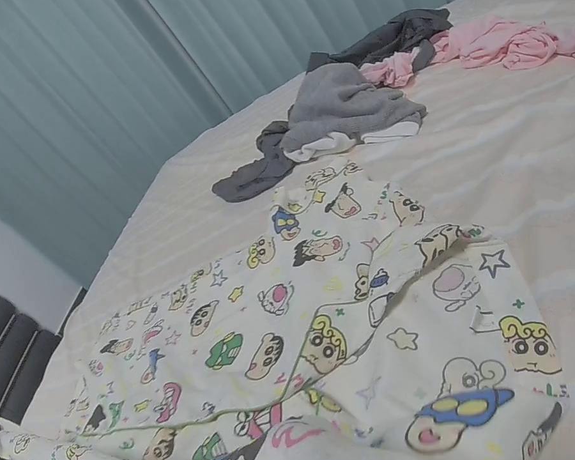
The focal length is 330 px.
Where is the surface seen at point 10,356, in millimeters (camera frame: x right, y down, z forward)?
(-1665, 673, 1511)

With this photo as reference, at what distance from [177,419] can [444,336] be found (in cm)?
25.6

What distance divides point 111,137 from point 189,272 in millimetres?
1551

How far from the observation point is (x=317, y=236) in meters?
0.390

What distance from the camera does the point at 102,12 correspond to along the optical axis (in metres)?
1.345

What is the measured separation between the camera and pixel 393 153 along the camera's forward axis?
1.444ft

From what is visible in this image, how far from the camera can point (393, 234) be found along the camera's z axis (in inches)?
12.09

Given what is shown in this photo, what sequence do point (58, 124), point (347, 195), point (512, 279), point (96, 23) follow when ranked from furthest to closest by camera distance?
point (58, 124), point (96, 23), point (347, 195), point (512, 279)

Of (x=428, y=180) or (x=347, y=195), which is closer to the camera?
(x=428, y=180)

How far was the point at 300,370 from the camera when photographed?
0.811 feet

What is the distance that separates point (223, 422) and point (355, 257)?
20.0 cm

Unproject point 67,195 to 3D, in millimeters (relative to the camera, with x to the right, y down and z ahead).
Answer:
(-1373, -261, 1875)

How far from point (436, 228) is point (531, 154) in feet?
0.501

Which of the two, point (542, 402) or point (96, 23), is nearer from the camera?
point (542, 402)

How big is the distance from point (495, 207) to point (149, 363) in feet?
1.381

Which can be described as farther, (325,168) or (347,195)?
(325,168)

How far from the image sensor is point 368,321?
255mm

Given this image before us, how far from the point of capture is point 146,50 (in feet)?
4.842

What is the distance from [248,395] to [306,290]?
117 millimetres

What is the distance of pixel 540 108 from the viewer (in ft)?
1.115

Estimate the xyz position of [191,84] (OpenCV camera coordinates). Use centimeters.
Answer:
(-46.7, -72.8, 158.2)

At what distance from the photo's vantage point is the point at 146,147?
1752 millimetres

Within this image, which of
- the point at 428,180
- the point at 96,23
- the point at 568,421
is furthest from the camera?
the point at 96,23
